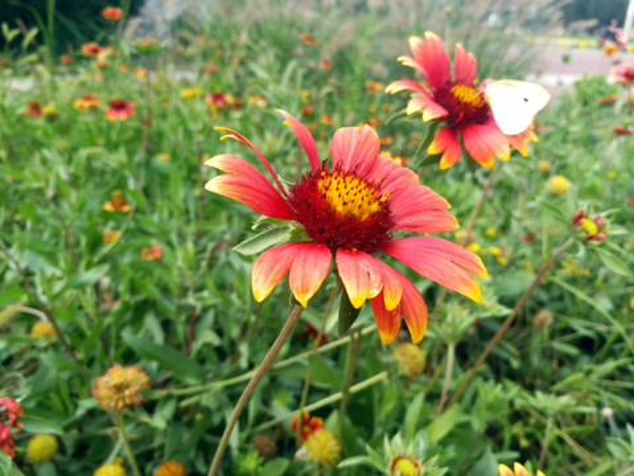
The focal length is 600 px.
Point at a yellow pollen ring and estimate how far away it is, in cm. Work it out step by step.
Pixel: (350, 195)
Edge pixels: (317, 181), (382, 206)
Apparent size = √((382 − 317)² + (206 − 181)²) = 70 px
True size ≈ 1.7 cm
Depth = focal length × true size / apparent size = 600 × 1.7 / 70 = 14.6 cm
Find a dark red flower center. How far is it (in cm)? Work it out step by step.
Pixel: (342, 210)
Edge pixels: (291, 188), (390, 236)
Apparent size = √((390 − 291)² + (236 − 188)²) = 110 px
True size ≈ 2.6 cm
Depth = focal length × true size / apparent size = 600 × 2.6 / 110 = 14.2 cm
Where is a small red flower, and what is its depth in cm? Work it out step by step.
Pixel: (452, 103)
Edge pixels: (414, 37), (489, 167)
Apparent size = √((489 − 414)² + (167 − 37)²) = 150 px
True size ≈ 4.9 cm
Depth = focal length × true size / apparent size = 600 × 4.9 / 150 = 19.6 cm
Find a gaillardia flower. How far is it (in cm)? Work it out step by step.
Pixel: (353, 228)
Edge pixels: (215, 156), (480, 296)
Apparent size = √((480 − 215)² + (296 − 156)²) = 300 px
True size ≈ 7.0 cm
Depth = focal length × true size / apparent size = 600 × 7.0 / 300 = 14.0 cm
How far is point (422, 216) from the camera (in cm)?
15.0
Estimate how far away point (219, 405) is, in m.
0.21
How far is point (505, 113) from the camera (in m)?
0.16
